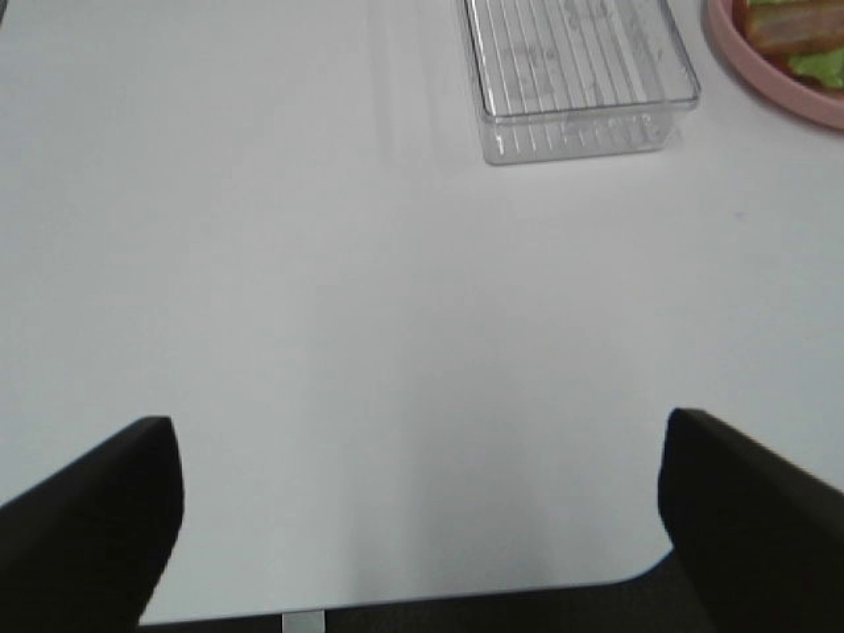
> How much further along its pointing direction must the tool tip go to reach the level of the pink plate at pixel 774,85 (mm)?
351 mm
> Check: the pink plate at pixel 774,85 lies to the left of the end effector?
No
